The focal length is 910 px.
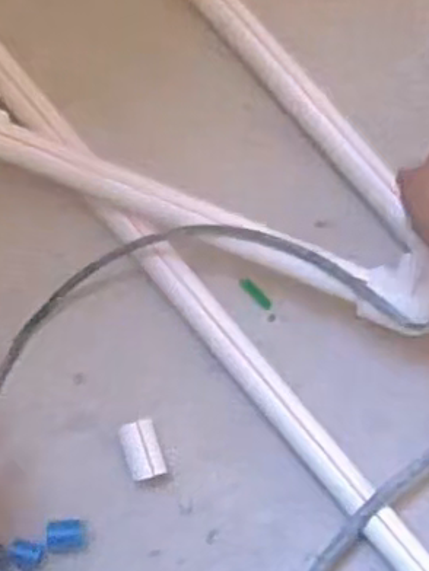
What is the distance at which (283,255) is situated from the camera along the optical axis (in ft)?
1.98

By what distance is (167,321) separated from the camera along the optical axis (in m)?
0.62

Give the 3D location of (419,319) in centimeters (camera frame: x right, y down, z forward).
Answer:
(13.0, 2.2, 58.3)

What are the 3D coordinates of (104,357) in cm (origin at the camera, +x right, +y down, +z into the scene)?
(-7.6, 5.0, 62.4)

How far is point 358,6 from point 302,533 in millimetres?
380

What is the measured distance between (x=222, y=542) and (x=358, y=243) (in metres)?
0.23

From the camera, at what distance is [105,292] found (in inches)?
24.58

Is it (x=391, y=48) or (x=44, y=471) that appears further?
(x=391, y=48)

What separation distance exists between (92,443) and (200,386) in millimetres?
85

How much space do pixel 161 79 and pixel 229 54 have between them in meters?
0.06

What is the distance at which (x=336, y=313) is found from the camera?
2.064ft

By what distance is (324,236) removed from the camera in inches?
26.32

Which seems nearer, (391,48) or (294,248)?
(294,248)

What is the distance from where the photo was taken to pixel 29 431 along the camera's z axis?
0.61m

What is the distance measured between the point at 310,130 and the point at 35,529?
1.097ft

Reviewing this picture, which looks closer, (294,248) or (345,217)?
(294,248)

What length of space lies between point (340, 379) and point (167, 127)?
233 mm

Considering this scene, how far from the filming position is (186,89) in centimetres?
68.7

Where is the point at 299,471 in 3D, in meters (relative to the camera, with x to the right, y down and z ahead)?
(0.058, 0.126, 0.607)

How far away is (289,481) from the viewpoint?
607mm

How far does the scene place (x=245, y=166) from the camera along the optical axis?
0.69 m
